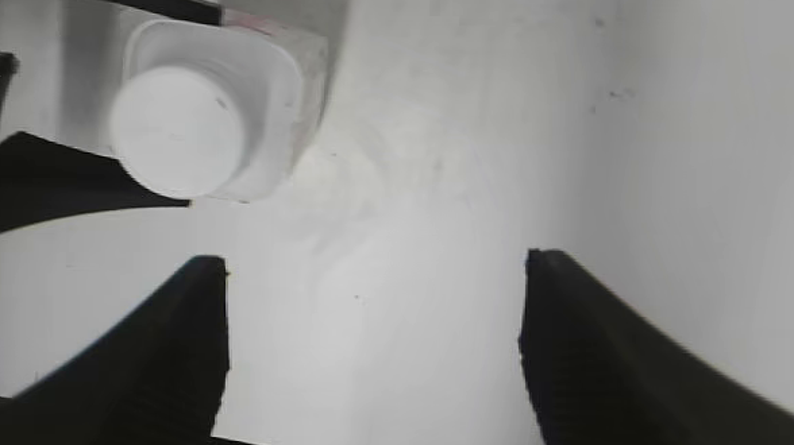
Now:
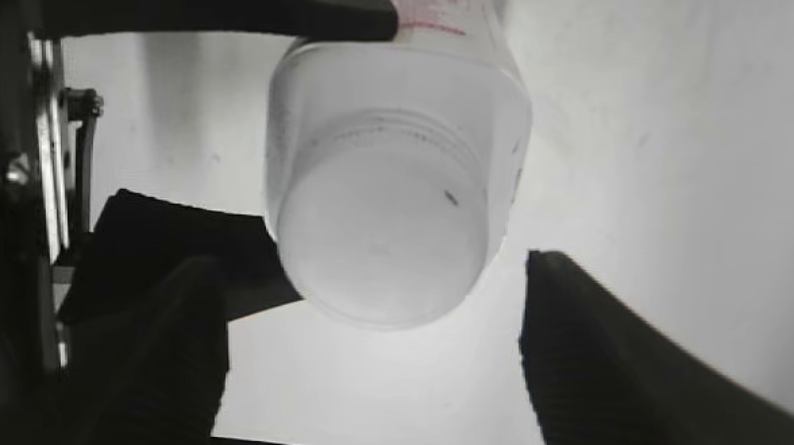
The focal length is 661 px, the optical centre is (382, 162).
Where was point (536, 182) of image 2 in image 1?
[357, 191]
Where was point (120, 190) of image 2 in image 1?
[19, 132]
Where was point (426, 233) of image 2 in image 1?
[204, 127]
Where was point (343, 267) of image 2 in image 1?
[150, 147]
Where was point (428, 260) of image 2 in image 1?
[205, 146]
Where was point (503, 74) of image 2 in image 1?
[283, 55]
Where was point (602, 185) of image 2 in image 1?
[406, 198]
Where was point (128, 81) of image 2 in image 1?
[47, 76]
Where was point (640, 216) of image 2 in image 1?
[433, 227]
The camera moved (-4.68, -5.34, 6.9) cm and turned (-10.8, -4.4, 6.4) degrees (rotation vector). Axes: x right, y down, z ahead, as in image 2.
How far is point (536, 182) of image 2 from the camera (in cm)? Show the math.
In image 1: (357, 191)
Lens distortion: small
Corrected for the turn = (357, 191) rotated by (10.8, 4.4, -6.4) degrees = (404, 66)
Parallax in x = 404 − 536 = -132 px
Pixels from centre = 404 − 382 = 22 px
Depth = (focal length × move right − pixels from centre × move ahead) ÷ parallax = (661 × (-4.68) − 22 × 6.9) ÷ (-132) = (-3093.48 − 151.8) ÷ (-132) = -3245.28 ÷ (-132) = 24.6 cm
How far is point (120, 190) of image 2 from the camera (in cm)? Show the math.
In image 1: (19, 132)
Lens distortion: small
Corrected for the turn = (19, 132) rotated by (10.8, 4.4, -6.4) degrees = (68, 46)
Parallax in y = 46 − 190 = -144 px
Pixels from centre = 46 − 162 = -116 px
Depth = (focal length × move down − pixels from centre × move ahead) ÷ parallax = (661 × (-5.34) − (-116) × 6.9) ÷ (-144) = (-3529.74 − (-800.4)) ÷ (-144) = -2729.34 ÷ (-144) = 19.0 cm
